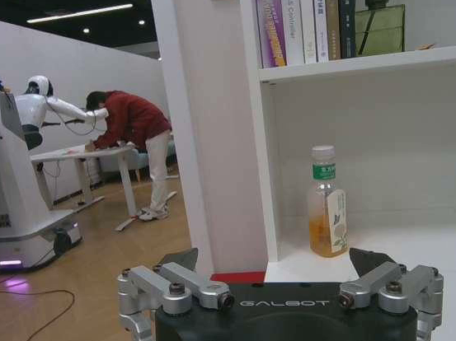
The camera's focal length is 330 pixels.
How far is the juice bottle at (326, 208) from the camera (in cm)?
60.4
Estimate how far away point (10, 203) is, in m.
2.280
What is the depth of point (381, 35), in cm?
58.6
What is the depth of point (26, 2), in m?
5.731
